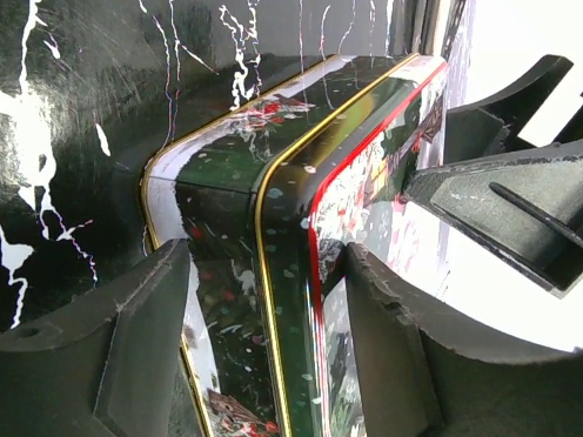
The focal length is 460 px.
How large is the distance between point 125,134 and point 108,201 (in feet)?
0.069

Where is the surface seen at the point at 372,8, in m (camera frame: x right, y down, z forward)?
(0.053, -0.137, 0.295)

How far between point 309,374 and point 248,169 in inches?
2.45

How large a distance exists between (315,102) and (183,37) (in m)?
0.054

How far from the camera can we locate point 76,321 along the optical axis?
81 mm

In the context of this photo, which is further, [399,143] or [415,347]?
[399,143]

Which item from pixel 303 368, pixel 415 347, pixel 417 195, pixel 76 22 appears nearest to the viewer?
pixel 415 347

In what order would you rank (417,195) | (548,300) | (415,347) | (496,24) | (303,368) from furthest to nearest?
1. (548,300)
2. (496,24)
3. (417,195)
4. (303,368)
5. (415,347)

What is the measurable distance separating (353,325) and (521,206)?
0.347 ft

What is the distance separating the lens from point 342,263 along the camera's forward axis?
145mm

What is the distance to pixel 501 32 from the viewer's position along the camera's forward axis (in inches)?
26.02

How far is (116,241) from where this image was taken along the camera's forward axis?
0.465ft

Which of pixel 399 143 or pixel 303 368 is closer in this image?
pixel 303 368

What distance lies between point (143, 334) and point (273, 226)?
0.132ft

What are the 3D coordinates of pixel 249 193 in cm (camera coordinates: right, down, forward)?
(-1.1, -0.7, 11.8)

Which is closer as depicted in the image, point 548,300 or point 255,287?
point 255,287

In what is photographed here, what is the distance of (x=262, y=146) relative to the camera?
0.141 m

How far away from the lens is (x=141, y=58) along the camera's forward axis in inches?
5.39

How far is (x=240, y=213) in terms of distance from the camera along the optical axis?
0.121 m

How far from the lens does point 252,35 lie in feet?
0.607

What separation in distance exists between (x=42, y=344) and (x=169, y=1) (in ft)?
0.385

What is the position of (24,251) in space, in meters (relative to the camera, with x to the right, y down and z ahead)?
(-0.069, 0.009, 0.115)

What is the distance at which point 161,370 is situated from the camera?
0.361 feet
